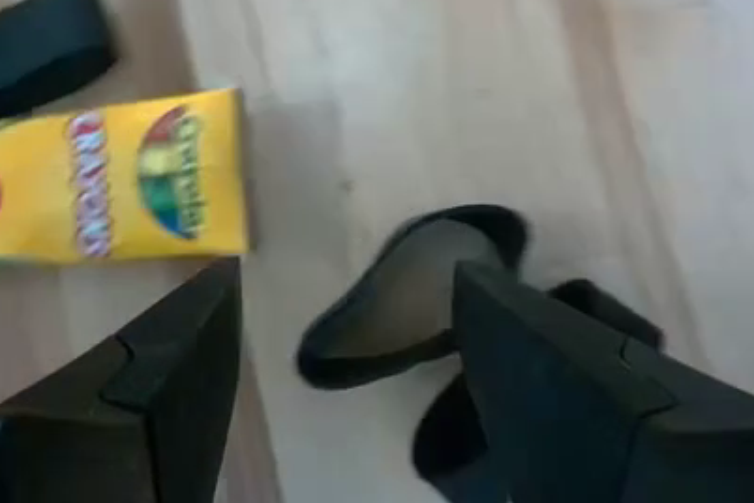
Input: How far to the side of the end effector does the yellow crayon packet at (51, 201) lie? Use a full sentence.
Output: The left/right displacement of the yellow crayon packet at (51, 201) relative to the tool tip is 6.3 cm left.
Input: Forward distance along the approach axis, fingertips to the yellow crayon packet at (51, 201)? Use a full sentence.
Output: The remaining forward travel before the fingers are even with the yellow crayon packet at (51, 201) is 2.8 cm.
